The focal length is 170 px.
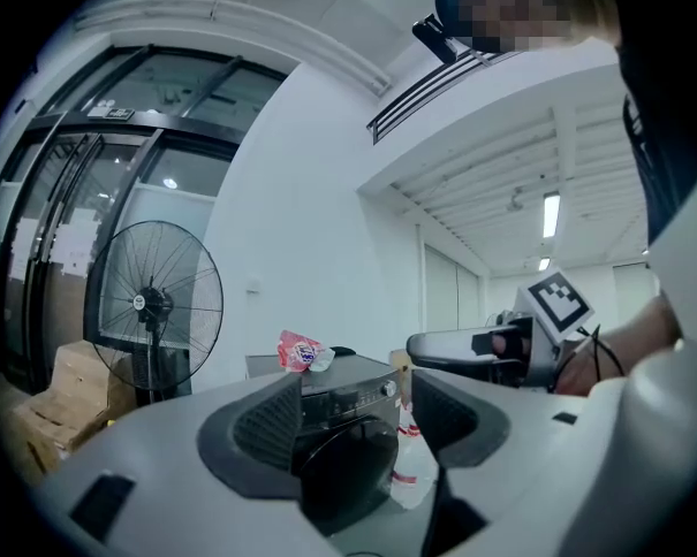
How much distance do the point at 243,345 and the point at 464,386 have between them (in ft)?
4.227

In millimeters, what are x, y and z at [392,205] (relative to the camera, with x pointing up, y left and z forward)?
(945, -555, 2096)

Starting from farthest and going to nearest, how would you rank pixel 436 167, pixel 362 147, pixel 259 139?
pixel 362 147 > pixel 436 167 > pixel 259 139

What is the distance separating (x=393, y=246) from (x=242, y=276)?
1.624 meters

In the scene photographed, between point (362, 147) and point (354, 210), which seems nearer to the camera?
point (354, 210)

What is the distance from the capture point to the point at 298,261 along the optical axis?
134.5 cm

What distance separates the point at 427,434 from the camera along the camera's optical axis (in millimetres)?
63

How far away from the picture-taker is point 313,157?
5.036ft

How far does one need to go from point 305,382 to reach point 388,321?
1391mm

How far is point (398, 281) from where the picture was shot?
78.54 inches

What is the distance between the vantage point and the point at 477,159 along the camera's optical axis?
1.355 m

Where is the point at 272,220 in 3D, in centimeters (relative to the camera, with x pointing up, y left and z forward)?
(45.0, 58.7, 125.5)

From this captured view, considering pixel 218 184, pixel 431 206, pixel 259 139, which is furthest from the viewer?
pixel 431 206

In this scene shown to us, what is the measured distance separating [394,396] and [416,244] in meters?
2.137

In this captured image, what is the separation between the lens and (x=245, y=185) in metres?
1.151

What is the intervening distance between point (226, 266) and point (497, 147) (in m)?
2.552

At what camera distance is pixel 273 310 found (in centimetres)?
118.3

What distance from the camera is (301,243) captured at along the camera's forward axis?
1372mm

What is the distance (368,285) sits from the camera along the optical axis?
5.616 feet

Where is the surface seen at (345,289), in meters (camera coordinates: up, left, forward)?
(-0.099, 0.032, 1.553)

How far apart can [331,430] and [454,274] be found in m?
3.648

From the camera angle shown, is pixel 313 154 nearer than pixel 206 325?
No

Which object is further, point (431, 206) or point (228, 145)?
point (431, 206)
